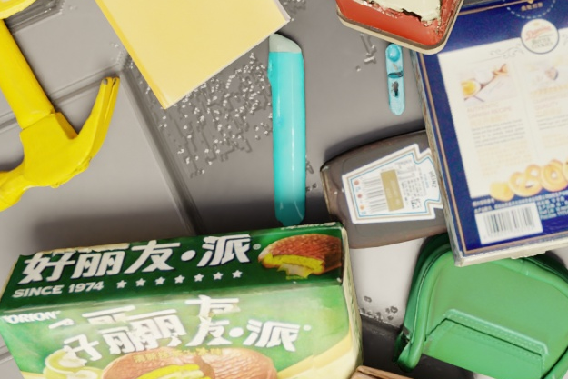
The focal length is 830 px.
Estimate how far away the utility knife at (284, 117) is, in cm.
64.6
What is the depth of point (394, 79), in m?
0.63
